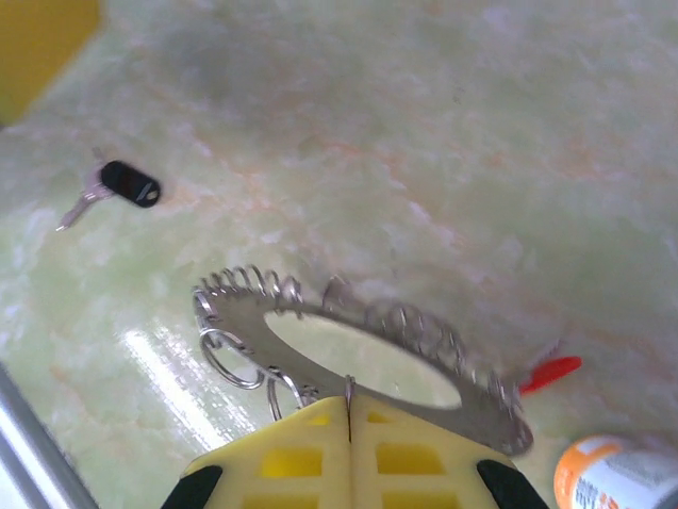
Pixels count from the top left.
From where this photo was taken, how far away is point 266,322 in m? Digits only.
0.249

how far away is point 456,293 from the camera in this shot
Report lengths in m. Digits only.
0.242

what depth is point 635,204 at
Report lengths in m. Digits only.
0.240

